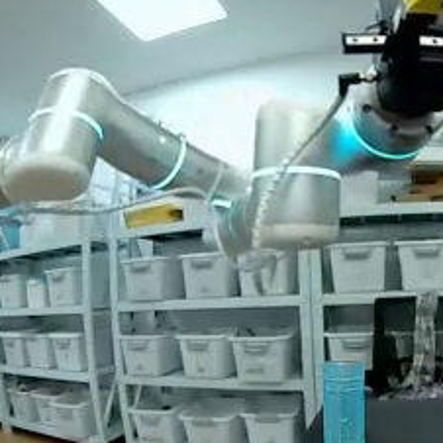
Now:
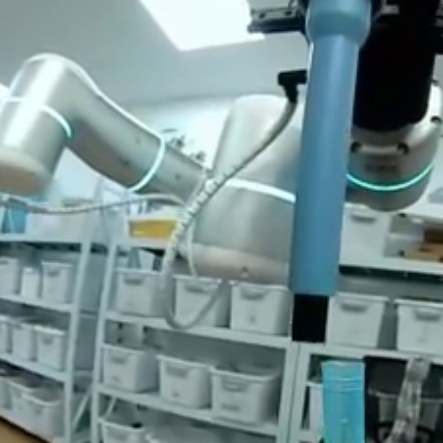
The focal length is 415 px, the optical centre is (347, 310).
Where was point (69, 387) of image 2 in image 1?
[94, 385]
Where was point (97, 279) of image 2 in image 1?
[102, 275]
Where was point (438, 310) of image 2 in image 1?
[436, 246]
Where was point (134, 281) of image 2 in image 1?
[140, 269]
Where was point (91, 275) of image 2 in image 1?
[96, 273]
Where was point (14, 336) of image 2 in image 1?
[30, 349]
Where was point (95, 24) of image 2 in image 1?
[54, 32]
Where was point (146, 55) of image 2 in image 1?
[109, 52]
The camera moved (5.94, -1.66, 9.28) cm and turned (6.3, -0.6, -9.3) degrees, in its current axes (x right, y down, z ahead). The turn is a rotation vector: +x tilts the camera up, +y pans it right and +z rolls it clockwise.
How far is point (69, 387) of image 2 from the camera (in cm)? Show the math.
In image 1: (94, 385)
Lens distortion: too large to triangulate
Depth by eye ~ 201.1 cm
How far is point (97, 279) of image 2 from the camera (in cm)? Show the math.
In image 1: (102, 275)
Lens distortion: too large to triangulate
Depth by eye ~ 226.7 cm
